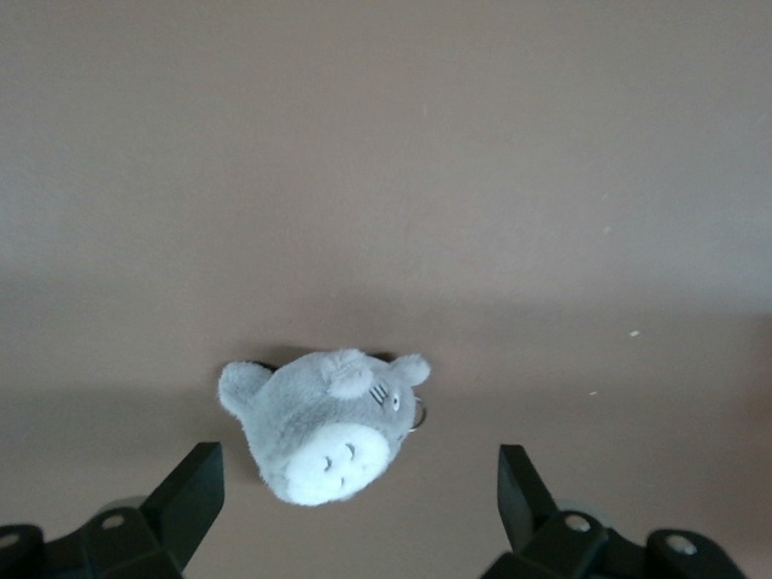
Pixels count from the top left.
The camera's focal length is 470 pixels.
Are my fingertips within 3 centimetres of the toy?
no
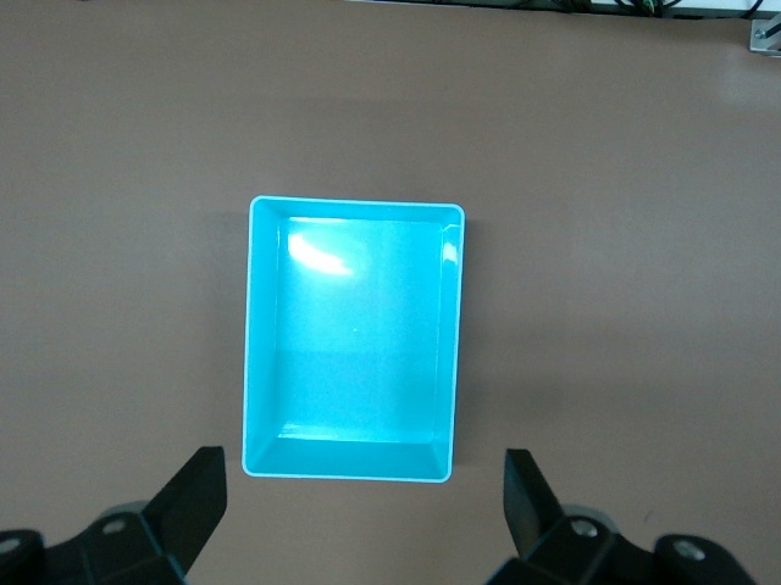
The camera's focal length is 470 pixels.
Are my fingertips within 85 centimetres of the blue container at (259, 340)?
yes
